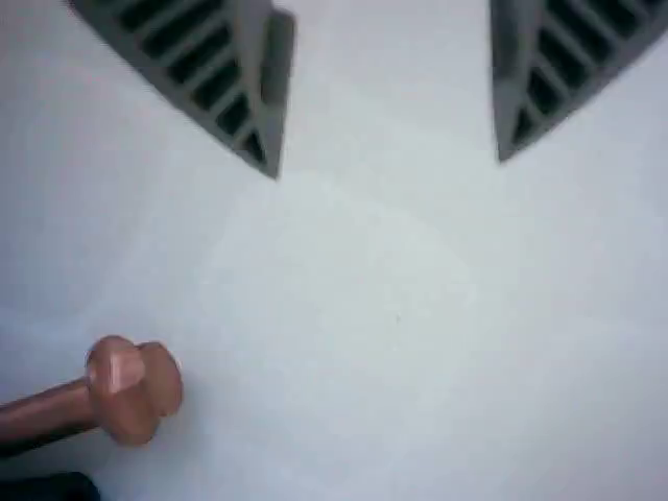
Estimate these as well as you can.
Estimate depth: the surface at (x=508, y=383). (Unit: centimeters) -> Around 22.1 cm.
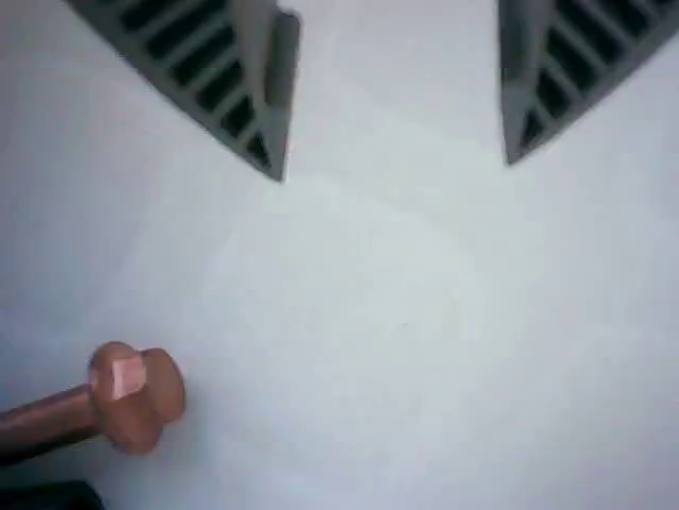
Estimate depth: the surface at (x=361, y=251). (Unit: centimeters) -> Around 19.7 cm.
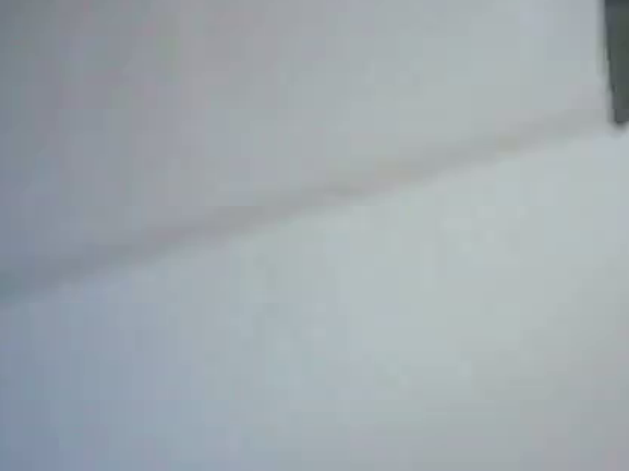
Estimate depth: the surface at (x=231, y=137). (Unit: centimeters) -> Around 17.1 cm.
